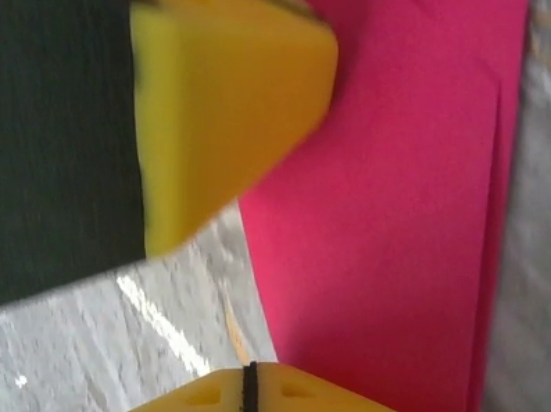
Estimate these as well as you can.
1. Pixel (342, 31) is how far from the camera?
8.9 centimetres
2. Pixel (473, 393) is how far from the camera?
8.7 centimetres
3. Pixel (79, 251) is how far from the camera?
7.2 centimetres
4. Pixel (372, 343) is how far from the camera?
9.5 centimetres
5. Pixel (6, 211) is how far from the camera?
6.5 centimetres
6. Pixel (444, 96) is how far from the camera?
8.2 centimetres
